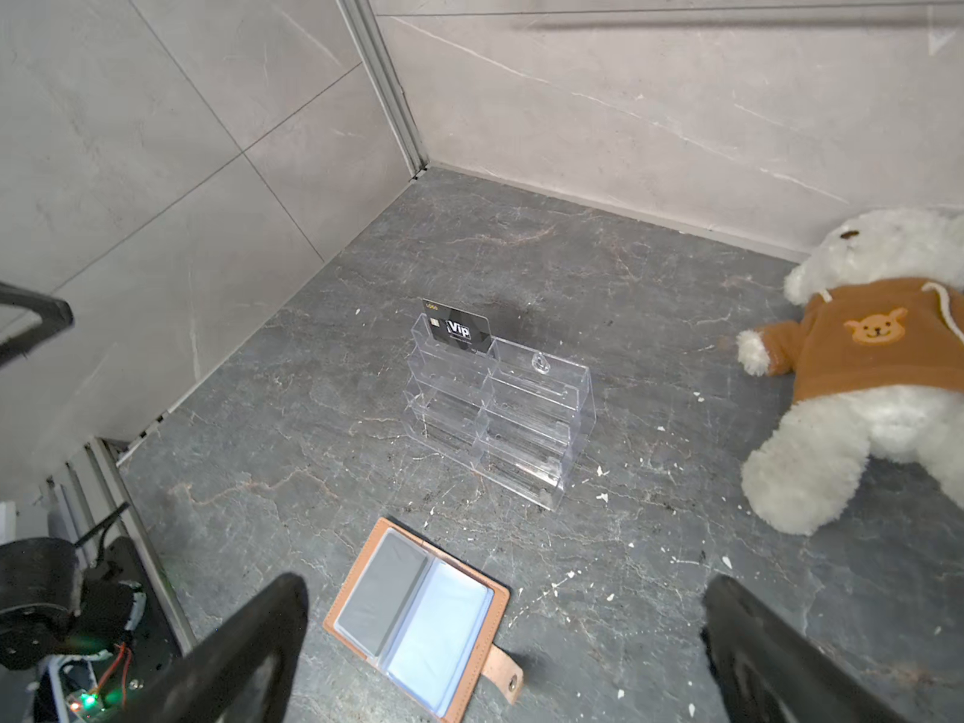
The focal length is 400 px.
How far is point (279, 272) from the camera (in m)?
0.76
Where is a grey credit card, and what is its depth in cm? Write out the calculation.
Pixel: (385, 585)
Endpoints: (358, 580), (405, 606)
Size in pixels = √((405 - 358)² + (606 - 580)²) = 54 px
Physical size ≈ 5.5 cm
Depth = focal length × physical size / size in pixels = 400 × 5.5 / 54 = 40.7 cm
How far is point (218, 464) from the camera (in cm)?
54.1
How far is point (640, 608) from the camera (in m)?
0.34
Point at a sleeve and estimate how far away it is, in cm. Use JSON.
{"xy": [779, 335], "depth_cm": 38.8}
